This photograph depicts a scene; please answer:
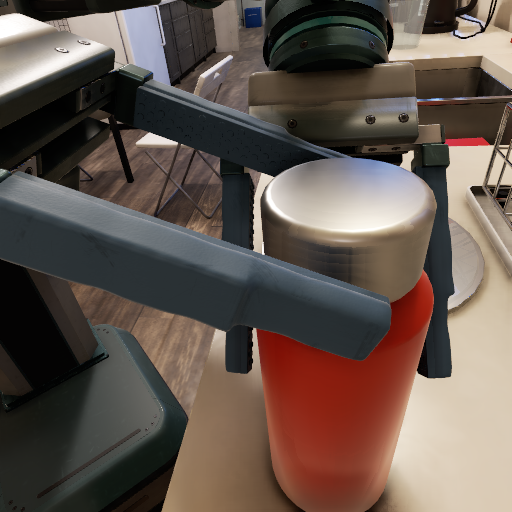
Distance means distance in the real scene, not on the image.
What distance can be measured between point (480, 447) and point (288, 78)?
23.7 centimetres

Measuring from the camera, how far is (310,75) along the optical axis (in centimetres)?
19.0

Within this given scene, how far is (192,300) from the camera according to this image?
3.72 inches

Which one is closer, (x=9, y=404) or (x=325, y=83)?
(x=325, y=83)

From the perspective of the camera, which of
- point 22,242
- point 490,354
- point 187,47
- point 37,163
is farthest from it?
point 187,47

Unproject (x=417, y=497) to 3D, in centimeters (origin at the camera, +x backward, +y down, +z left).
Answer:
(-21.3, 13.3, -8.9)

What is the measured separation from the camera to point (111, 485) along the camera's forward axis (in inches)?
35.37

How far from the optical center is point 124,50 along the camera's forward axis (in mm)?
3260

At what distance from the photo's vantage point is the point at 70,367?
1.100 m

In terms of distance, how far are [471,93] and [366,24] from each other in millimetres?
1103

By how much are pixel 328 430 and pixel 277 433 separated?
37 millimetres

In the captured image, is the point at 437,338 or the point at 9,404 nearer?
the point at 437,338

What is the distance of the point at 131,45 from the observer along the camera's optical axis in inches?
127.42

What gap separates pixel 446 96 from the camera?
3.612 feet

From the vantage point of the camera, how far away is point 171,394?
1109mm

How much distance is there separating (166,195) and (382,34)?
244.2cm

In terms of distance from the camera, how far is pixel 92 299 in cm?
176.7

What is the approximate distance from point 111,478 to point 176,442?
0.163m

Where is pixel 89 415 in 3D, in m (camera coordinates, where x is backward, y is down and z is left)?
(-1.004, 0.413, 0.431)

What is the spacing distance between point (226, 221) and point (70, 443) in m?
0.992

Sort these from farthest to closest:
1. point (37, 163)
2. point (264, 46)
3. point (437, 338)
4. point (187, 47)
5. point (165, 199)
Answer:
point (187, 47) → point (165, 199) → point (264, 46) → point (437, 338) → point (37, 163)

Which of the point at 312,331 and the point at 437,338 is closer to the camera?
the point at 312,331

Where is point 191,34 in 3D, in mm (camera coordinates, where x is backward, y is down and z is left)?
(-5310, -3031, 883)
